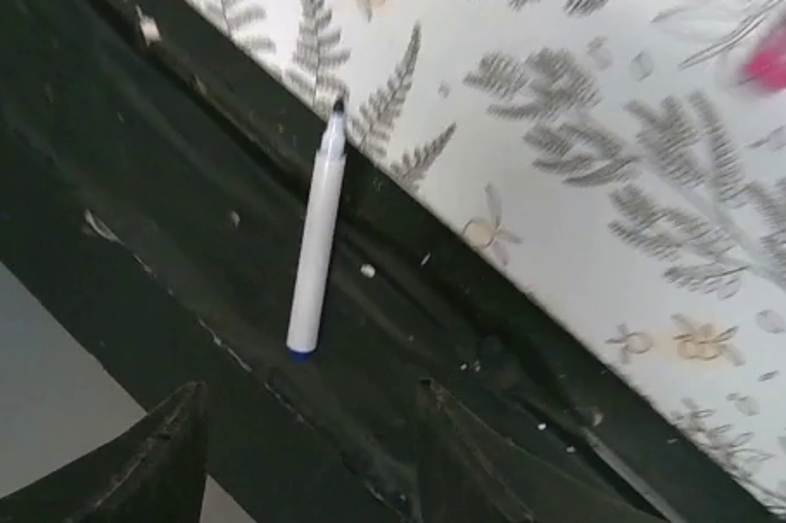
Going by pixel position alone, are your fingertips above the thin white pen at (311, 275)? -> No.
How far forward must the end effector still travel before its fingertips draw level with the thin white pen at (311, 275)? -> That'd be 2.7 inches.
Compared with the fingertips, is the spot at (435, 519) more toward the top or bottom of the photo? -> The spot at (435, 519) is closer to the bottom edge than the fingertips.
